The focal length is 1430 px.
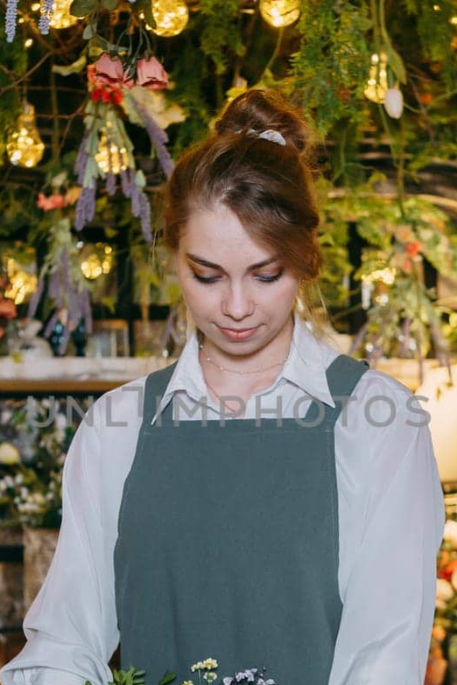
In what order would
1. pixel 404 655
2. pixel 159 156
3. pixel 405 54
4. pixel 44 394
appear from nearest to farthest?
pixel 404 655, pixel 159 156, pixel 405 54, pixel 44 394

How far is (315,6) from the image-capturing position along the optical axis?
2725mm

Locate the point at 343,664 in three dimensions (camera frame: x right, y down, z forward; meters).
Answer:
(0.14, 0.39, 1.69)

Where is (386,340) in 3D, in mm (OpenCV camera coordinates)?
(462, -5, 4177)

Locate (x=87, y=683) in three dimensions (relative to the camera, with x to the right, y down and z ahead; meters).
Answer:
(-0.17, 0.40, 1.65)

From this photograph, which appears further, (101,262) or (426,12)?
(101,262)

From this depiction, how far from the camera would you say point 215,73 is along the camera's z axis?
11.9 feet

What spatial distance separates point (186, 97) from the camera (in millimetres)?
3442

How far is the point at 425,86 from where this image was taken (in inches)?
160

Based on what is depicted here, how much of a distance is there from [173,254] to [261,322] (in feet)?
0.60

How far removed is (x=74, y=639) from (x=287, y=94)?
1.38 meters

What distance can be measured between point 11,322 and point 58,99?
0.73 m

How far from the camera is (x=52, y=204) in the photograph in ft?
12.3

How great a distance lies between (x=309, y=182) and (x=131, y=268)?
2772mm

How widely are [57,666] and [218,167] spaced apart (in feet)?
2.16

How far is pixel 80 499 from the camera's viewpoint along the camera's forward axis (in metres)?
1.92

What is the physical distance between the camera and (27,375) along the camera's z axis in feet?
14.9

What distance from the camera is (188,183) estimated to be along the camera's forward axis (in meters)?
1.85

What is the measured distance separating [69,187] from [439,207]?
1.33 meters

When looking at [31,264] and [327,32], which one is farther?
[31,264]

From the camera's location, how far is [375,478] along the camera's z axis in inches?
71.0

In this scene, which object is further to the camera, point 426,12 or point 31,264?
point 31,264

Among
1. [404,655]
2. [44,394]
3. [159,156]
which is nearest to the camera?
[404,655]
